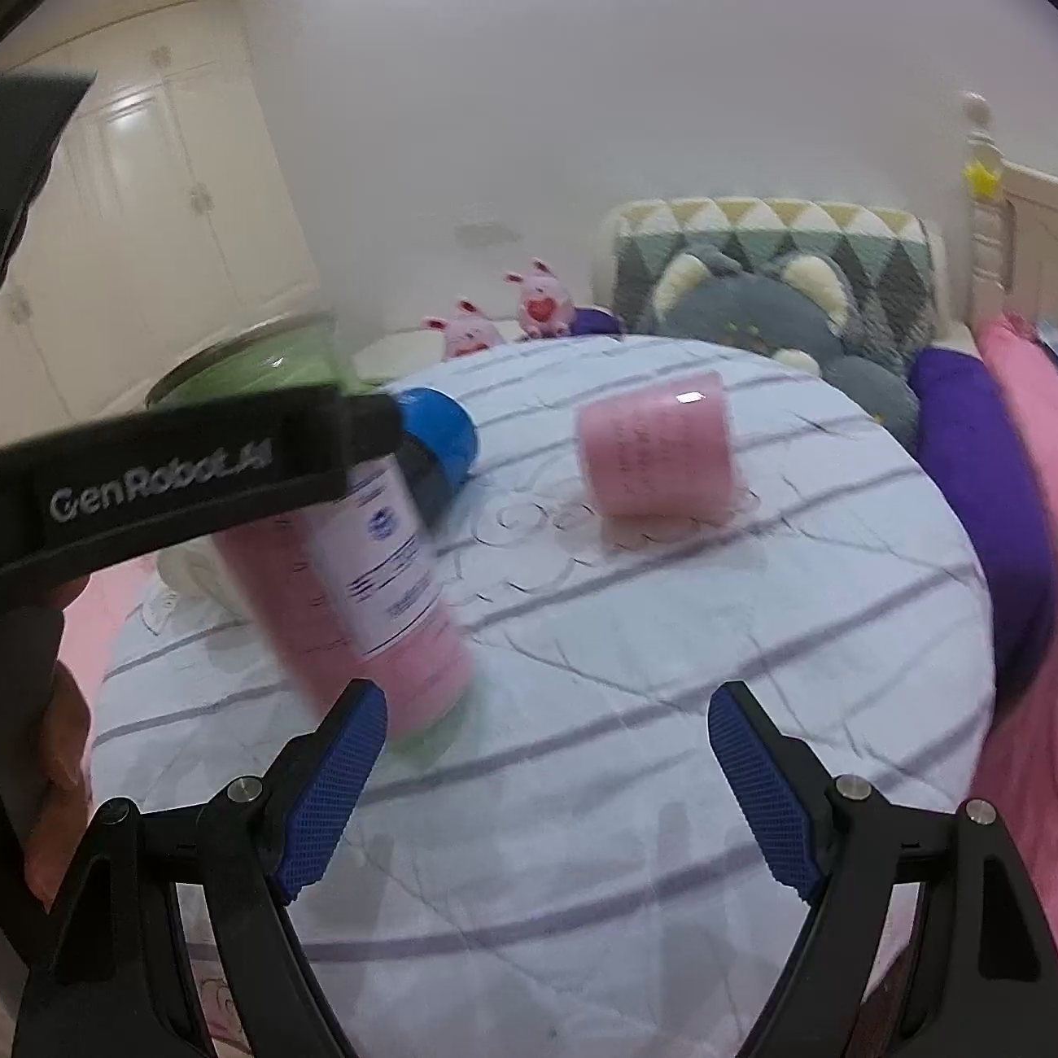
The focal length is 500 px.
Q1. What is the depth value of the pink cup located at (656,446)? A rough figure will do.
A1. ~20 centimetres

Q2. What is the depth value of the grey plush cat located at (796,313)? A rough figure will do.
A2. ~68 centimetres

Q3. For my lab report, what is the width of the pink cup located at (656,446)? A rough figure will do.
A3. ~7 centimetres

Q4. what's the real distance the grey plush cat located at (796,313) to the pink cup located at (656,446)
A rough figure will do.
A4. ~69 centimetres

